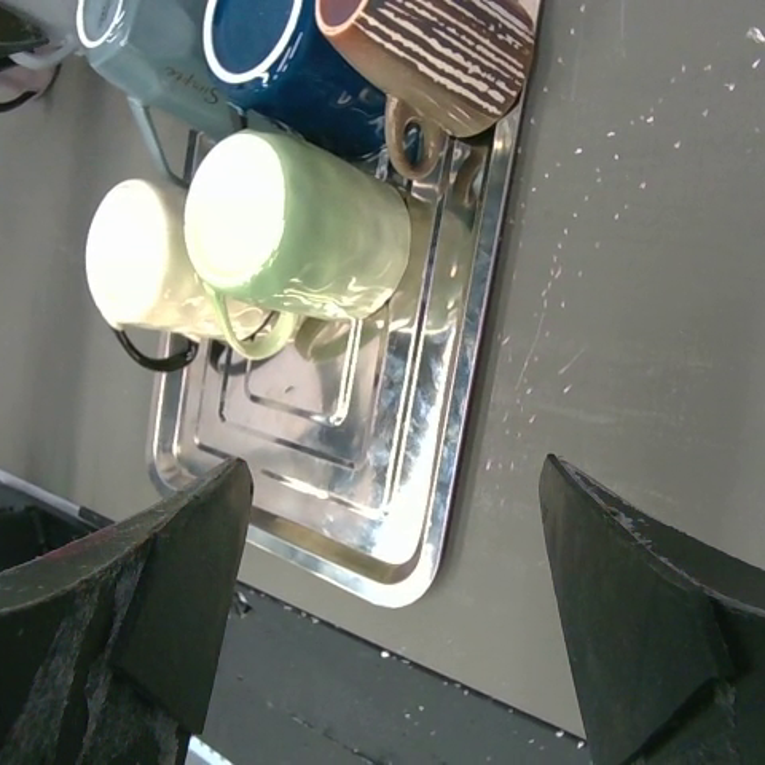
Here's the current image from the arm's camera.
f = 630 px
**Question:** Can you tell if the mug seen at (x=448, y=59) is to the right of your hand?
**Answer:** yes

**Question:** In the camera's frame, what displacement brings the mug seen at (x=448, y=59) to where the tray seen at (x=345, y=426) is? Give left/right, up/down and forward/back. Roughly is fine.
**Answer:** left 2 inches, down 6 inches and forward 4 inches

